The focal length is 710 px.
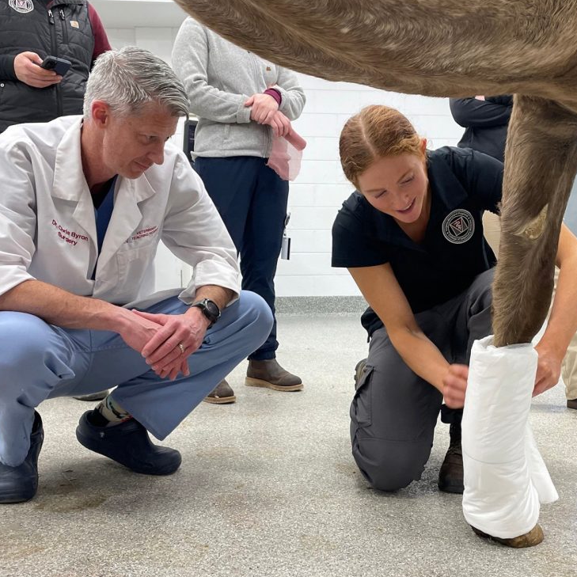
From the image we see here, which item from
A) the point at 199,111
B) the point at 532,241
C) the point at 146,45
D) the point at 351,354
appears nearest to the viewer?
the point at 532,241

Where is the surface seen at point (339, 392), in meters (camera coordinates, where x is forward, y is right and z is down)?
(2.52, 0.18, 0.37)

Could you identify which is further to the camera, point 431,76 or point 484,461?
point 484,461

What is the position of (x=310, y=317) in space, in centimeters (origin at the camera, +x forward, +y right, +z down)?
(444, 14, 18)

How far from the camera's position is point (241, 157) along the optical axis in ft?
7.72

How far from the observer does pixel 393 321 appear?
1.56 m

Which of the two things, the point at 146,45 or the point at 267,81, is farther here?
the point at 146,45

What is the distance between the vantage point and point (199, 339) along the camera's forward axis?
5.05 feet

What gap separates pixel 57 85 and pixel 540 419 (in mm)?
1753

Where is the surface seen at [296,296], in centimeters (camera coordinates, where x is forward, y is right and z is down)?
(464, 5, 5)

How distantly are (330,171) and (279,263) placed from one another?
0.69m

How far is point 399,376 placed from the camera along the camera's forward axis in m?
1.63

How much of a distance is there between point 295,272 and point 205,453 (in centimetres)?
289

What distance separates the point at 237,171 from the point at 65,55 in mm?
626

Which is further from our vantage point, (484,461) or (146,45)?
(146,45)

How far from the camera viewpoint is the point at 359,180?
1472 millimetres

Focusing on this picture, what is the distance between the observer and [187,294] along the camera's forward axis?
1.66 meters

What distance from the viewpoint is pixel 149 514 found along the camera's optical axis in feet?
4.67

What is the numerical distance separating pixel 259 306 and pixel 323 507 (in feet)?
1.66

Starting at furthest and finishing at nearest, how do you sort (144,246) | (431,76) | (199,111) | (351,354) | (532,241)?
(351,354) > (199,111) > (144,246) > (532,241) > (431,76)

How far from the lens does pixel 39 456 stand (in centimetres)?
176

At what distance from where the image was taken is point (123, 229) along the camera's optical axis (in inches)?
61.5

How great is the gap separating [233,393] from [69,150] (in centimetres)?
113
